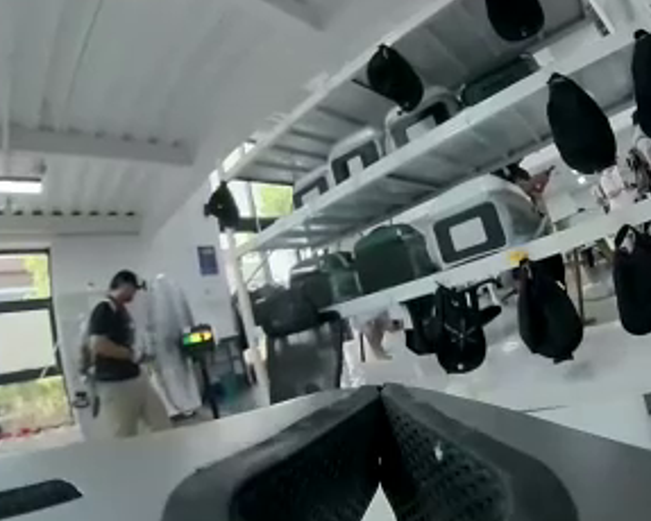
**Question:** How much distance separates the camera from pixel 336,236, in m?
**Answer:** 2.073 meters

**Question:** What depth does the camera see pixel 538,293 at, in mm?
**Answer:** 747 millimeters

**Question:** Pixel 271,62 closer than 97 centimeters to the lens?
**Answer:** No

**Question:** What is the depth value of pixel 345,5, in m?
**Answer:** 1.819 meters

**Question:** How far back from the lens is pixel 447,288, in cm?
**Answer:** 95.7 centimeters

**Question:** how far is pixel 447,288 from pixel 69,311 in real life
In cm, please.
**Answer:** 432.5 centimeters

